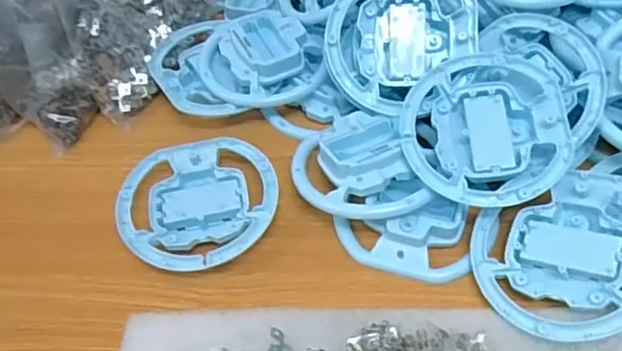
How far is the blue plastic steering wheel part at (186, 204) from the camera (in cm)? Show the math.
Edges: (114, 204), (278, 204)
True size ≈ 11.1 cm
Apparent size = 278 − 114 = 164 px
Focal length ≈ 620 px
Depth = focal length × true size / apparent size = 620 × 11.1 / 164 = 42.0 cm
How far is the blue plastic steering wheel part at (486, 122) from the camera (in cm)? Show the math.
Edges: (398, 130), (571, 130)
True size ≈ 11.2 cm
Apparent size = 571 − 398 = 173 px
Depth = focal length × true size / apparent size = 620 × 11.2 / 173 = 40.1 cm
